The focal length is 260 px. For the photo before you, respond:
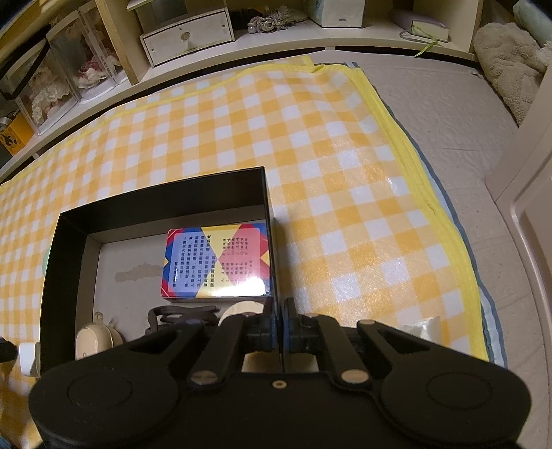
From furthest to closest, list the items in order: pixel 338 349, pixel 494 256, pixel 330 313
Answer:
pixel 494 256
pixel 330 313
pixel 338 349

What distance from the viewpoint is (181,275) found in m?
0.188

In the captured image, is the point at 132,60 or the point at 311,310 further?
the point at 132,60

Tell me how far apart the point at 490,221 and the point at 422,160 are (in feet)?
0.362

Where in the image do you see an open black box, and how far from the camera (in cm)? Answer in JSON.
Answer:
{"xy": [165, 197], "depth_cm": 17.5}

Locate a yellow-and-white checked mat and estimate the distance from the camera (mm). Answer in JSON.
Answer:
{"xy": [310, 145], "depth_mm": 244}

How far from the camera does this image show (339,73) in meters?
0.260

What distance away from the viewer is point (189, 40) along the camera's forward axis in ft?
1.138

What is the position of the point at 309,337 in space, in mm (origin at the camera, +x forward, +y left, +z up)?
(91, -10, -37)

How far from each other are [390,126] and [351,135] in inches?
1.76

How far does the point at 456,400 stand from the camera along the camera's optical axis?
0.129ft

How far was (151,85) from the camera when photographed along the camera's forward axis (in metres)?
0.355

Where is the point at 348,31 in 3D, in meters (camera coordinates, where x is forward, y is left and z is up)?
(0.360, -0.127, 0.396)

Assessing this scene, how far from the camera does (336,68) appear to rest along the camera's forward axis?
0.859 ft

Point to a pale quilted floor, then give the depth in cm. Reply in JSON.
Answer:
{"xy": [448, 114], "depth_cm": 28.7}

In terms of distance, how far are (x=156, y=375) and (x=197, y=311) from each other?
0.446 feet

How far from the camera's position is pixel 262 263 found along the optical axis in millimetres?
188

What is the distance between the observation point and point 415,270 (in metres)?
0.174

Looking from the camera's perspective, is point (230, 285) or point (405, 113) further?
point (405, 113)

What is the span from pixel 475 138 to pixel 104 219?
46.0 centimetres
